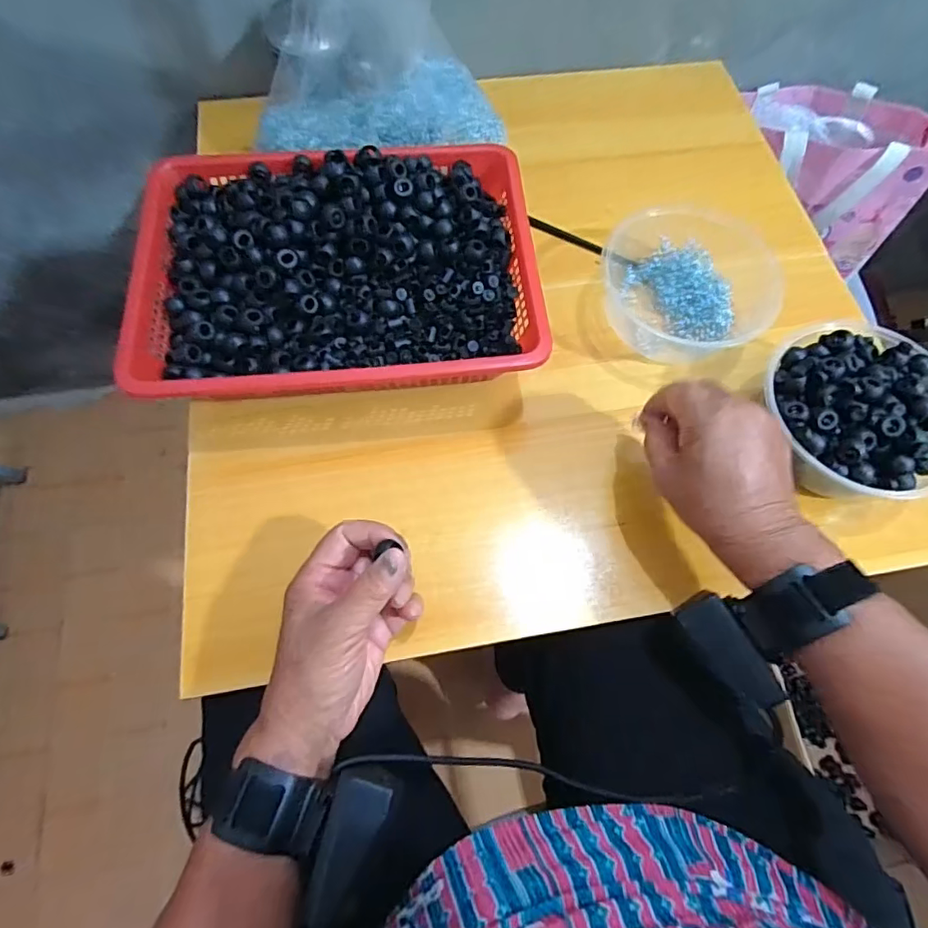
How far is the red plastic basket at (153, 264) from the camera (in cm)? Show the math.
Edge pixels: (127, 286), (539, 269)
Real size ≈ 33.4 cm
Apparent size = √((539 - 127)² + (286 - 269)²) = 412 px
Focal length ≈ 530 px
Distance = focal length × real size / apparent size = 530 × 33.4 / 412 = 43.0 cm
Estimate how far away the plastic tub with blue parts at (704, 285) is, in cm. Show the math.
Edge pixels: (604, 287), (784, 287)
Real size ≈ 15.7 cm
Apparent size = 784 - 604 = 180 px
Distance = focal length × real size / apparent size = 530 × 15.7 / 180 = 46.2 cm
